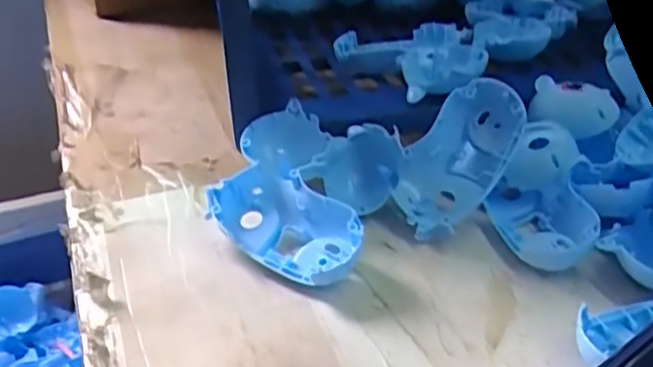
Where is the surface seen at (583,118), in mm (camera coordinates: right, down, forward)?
(206, -52, 544)

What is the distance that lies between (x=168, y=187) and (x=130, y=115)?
149 mm

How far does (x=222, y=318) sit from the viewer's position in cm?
43.1

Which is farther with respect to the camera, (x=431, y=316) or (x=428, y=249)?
(x=428, y=249)

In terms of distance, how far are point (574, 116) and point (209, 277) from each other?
1.041 ft

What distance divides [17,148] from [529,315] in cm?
71.9

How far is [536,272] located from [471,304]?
6.1 centimetres

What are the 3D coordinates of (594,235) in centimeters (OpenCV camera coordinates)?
(18.3, 3.5, 46.3)

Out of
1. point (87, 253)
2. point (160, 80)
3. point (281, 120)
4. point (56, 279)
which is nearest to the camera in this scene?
point (87, 253)

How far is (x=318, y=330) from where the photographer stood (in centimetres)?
42.4

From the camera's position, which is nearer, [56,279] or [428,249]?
[428,249]

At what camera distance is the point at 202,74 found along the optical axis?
70.7 centimetres

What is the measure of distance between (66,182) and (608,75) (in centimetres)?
47.1

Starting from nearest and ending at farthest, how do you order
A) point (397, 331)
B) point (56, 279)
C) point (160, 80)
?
1. point (397, 331)
2. point (160, 80)
3. point (56, 279)

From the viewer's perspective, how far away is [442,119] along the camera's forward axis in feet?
1.712

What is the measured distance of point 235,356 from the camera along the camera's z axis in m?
0.402

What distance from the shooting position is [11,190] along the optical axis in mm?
999

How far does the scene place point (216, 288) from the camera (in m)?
0.458

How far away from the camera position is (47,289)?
3.535 ft

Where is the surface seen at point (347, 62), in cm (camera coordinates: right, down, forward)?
(2.1, -11.9, 66.9)

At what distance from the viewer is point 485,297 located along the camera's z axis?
1.495 ft

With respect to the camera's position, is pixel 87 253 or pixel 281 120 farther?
pixel 281 120

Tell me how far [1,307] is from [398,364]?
76.6 centimetres
